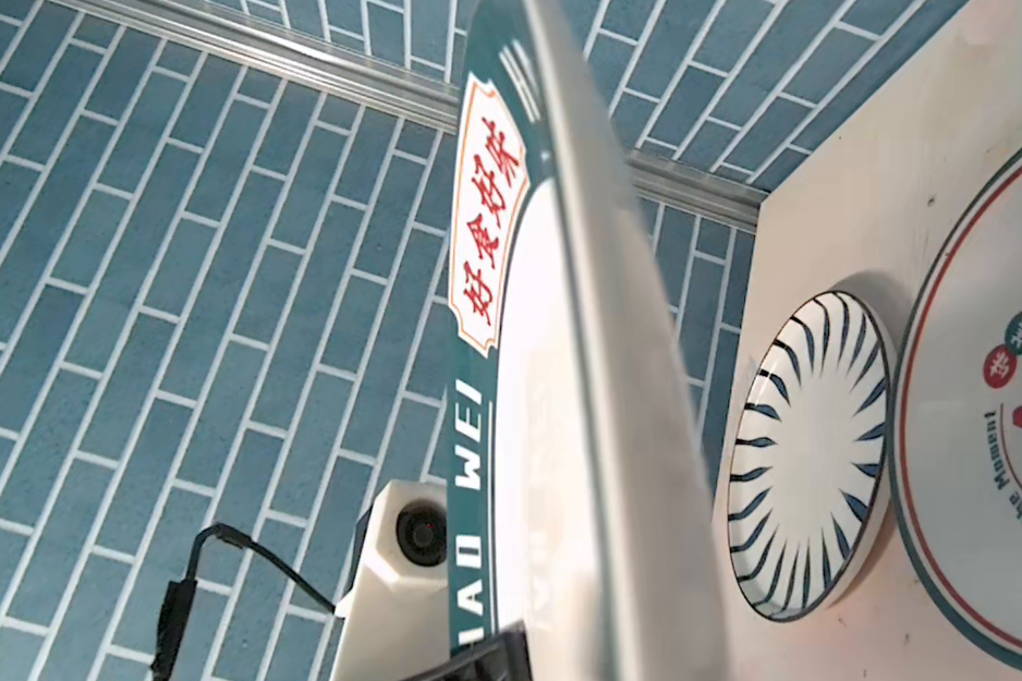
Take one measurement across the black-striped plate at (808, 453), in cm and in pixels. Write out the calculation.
Physical size ≈ 20.3 cm
Opposite edges: (800, 617), (809, 299)
Size in the image = √((809 − 800)² + (617 − 299)²) = 318 px
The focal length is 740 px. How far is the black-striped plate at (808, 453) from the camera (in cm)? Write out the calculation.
Depth = focal length × physical size ÷ size in the image = 740 × 20.3 ÷ 318 = 47.2 cm
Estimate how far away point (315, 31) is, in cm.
73.8
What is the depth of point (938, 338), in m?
0.357
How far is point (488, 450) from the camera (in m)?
0.172
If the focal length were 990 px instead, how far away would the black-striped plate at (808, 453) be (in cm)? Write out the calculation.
Depth = focal length × physical size ÷ size in the image = 990 × 20.3 ÷ 318 = 63.2 cm
